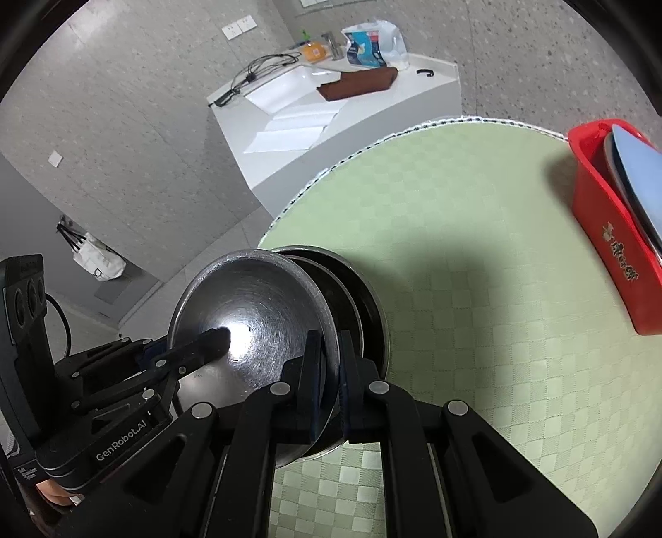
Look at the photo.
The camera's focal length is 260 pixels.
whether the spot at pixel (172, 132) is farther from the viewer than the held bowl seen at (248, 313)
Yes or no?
yes

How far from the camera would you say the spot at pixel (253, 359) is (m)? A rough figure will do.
0.14 metres

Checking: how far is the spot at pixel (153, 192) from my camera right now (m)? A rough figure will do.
1.29 metres

